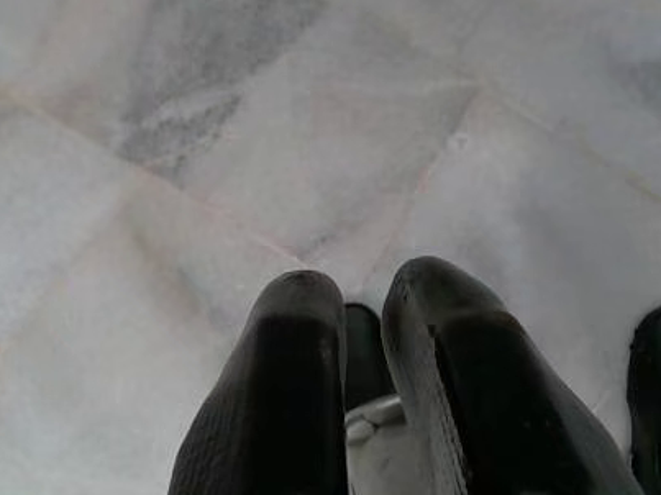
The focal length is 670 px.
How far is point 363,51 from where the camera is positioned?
0.69 metres

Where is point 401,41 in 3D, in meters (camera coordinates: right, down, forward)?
(0.072, -0.211, 0.685)

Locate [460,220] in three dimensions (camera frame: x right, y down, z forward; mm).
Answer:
(129, -27, 672)

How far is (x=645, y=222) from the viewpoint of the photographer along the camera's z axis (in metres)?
0.67

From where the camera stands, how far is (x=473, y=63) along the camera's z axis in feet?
2.23

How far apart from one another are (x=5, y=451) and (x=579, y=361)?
0.58 m

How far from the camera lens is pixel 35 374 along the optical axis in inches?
26.68

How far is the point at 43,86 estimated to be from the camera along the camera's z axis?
69.7cm

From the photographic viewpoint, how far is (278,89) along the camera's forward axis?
2.253 ft

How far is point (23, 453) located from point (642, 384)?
2.018ft

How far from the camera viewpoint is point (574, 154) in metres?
0.67

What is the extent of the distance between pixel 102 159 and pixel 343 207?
0.839ft

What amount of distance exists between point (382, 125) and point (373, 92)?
36 millimetres

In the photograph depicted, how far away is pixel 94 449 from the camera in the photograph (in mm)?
671

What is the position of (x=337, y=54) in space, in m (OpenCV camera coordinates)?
(0.007, -0.198, 0.687)

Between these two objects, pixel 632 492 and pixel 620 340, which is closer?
pixel 632 492

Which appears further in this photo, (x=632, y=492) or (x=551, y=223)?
(x=551, y=223)

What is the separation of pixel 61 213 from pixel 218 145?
179mm

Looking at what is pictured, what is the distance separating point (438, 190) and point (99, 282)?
35.9 centimetres

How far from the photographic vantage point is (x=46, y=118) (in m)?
0.69
